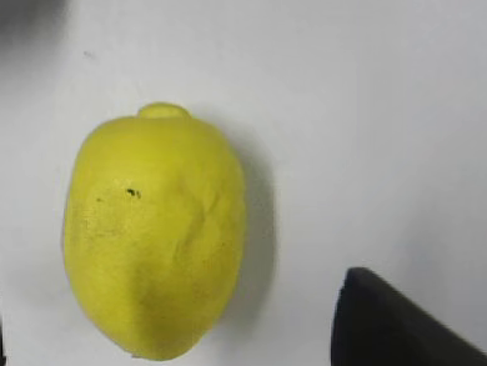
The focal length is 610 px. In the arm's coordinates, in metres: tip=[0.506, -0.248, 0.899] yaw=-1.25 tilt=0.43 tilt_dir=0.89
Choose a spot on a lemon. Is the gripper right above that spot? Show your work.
Lemon: pixel (155, 232)
Going straight down, the gripper lands at: (212, 270)
Offset right in the picture: about -0.015 m
Offset up in the picture: about 0.011 m
Picture right, in the arm's axes = (cos(yaw), sin(yaw)) = (cos(-1.25), sin(-1.25)) = (0.315, -0.949)
Picture up, in the arm's axes = (-sin(yaw), cos(yaw)) = (0.949, 0.315)
Move = offset right * picture right + offset up * picture up = -0.015 * (0.315, -0.949) + 0.011 * (0.949, 0.315) = (0.006, 0.018) m
Goal = tip + move = (0.506, -0.248) + (0.006, 0.018) = (0.512, -0.230) m
Distance to move = sqrt(0.006^2 + 0.018^2) = 0.019 m
Lined up (within 0.02 m)? 0.019 < 0.02, so yes
